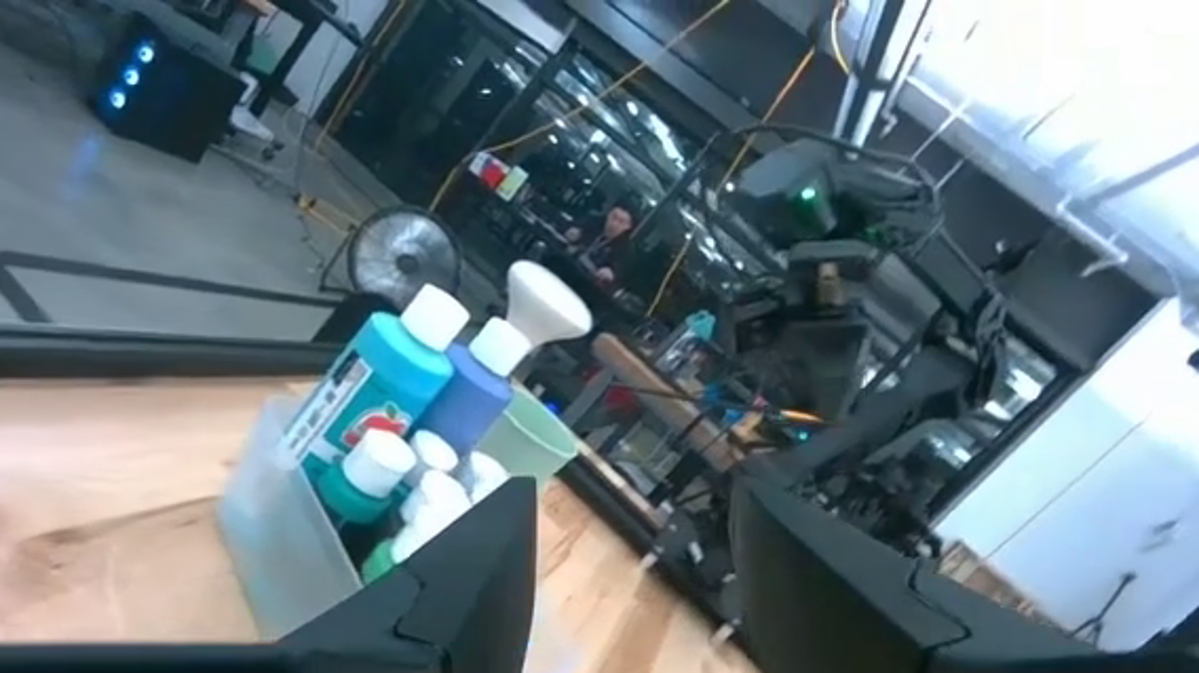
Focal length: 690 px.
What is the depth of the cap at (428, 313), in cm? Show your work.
Real size ≈ 2.7 cm
Opposite edges: (411, 300), (456, 335)
Apparent size = √((456 − 411)² + (335 − 300)²) = 57 px
Distance from the camera = focal length × real size ÷ apparent size = 690 × 2.7 ÷ 57 = 32.7 cm
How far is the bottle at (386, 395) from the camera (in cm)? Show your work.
Real size ≈ 4.6 cm
Opposite edges: (337, 359), (415, 417)
Apparent size = √((415 − 337)² + (417 − 359)²) = 97 px
Distance from the camera = focal length × real size ÷ apparent size = 690 × 4.6 ÷ 97 = 32.7 cm
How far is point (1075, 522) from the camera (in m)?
3.80
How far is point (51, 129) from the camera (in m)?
2.64
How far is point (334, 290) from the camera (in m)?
3.39
